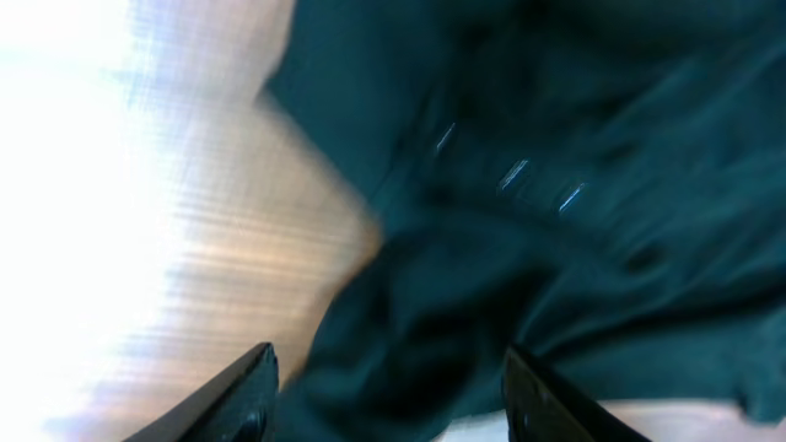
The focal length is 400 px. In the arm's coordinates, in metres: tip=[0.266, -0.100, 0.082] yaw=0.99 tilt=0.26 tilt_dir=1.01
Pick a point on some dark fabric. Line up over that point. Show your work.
Dark fabric: pixel (549, 133)
Where the gripper would land: (335, 205)
Error right in the picture ≈ 0.105 m
Error up in the picture ≈ 0.027 m
Picture right, in the arm's axes = (cos(yaw), sin(yaw)) = (cos(0.99), sin(0.99)) = (0.549, 0.836)
Picture up, in the arm's axes = (-sin(yaw), cos(yaw)) = (-0.836, 0.549)
Move = error right · picture right + error up · picture up = 0.105 · (0.549, 0.836) + 0.027 · (-0.836, 0.549) = (0.035, 0.103) m
Goal = tip + move = (0.266, -0.100) + (0.035, 0.103) = (0.301, 0.003) m
Distance to move = √(0.035² + 0.103²) = 0.109 m
Lined up before moving (within 0.02 m)? 0.109 ≥ 0.02, so no
